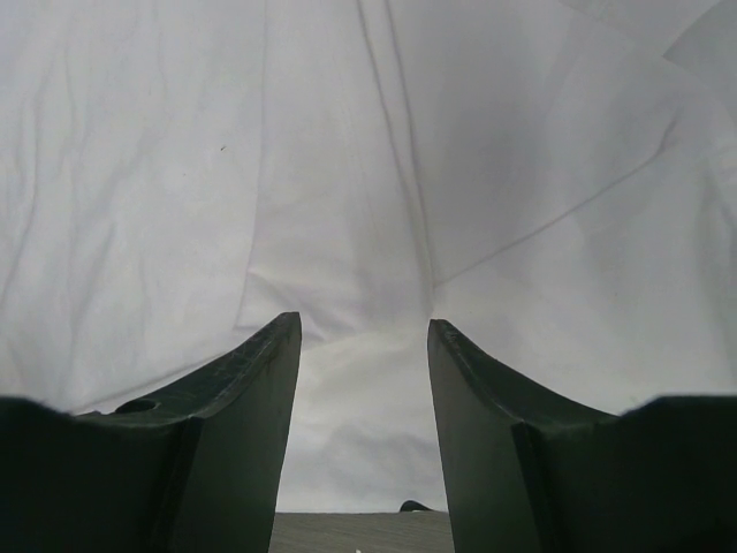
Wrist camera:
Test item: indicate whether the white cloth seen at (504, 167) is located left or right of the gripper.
Right

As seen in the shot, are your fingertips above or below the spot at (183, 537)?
Above

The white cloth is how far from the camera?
0.166 meters

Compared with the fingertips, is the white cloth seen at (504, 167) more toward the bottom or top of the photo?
Top

